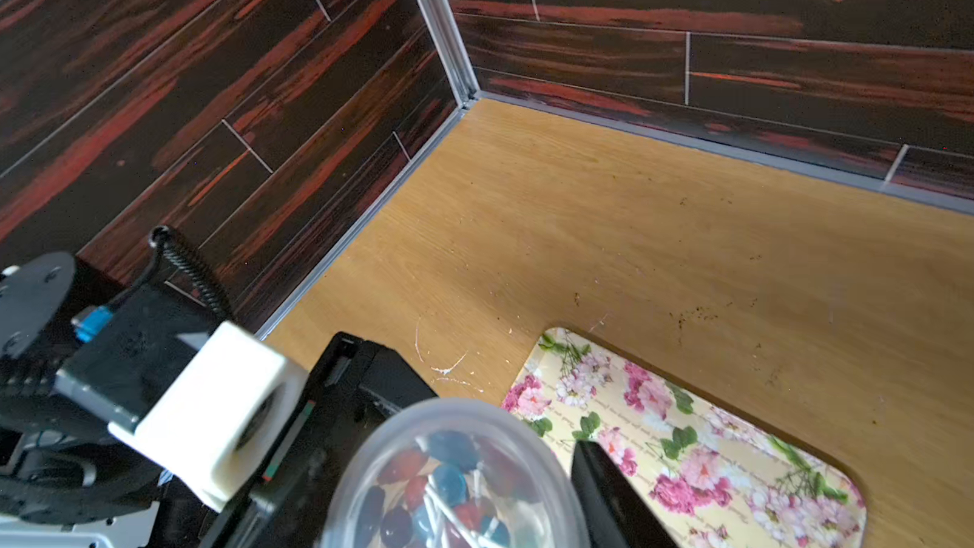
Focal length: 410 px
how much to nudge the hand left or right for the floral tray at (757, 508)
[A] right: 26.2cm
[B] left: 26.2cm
[A] right: 26.2cm
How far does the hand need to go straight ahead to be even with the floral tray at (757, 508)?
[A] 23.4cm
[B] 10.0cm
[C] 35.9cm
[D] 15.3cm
[D] 15.3cm
